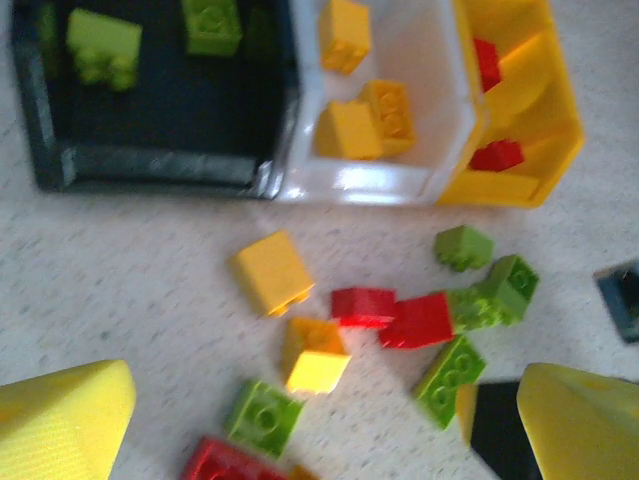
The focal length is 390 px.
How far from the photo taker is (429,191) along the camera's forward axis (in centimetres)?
27.3

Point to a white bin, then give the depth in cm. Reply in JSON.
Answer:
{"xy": [428, 90], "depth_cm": 27.0}

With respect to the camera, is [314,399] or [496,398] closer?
[496,398]

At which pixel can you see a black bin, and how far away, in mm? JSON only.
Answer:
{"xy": [151, 165], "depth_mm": 196}

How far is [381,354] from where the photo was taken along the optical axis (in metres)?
0.272

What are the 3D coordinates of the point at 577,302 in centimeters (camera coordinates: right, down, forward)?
(25.4, 6.2, 37.8)

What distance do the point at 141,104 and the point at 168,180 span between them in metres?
0.067

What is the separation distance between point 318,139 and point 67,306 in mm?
180

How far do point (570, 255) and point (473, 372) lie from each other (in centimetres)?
19.1

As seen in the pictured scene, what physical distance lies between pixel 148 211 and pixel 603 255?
45.0cm

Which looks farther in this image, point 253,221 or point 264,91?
point 253,221

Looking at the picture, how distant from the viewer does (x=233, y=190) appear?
217 millimetres

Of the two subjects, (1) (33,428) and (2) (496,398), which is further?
(2) (496,398)

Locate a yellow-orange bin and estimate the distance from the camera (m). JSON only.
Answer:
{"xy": [544, 130], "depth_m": 0.321}

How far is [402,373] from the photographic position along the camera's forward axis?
0.276 meters

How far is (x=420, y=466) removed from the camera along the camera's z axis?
265 mm

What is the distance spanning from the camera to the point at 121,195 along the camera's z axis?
222 mm

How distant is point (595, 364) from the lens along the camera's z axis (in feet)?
1.212

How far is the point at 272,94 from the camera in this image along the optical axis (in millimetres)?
208

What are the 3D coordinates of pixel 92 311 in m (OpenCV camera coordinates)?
(-0.120, 0.038, 0.203)
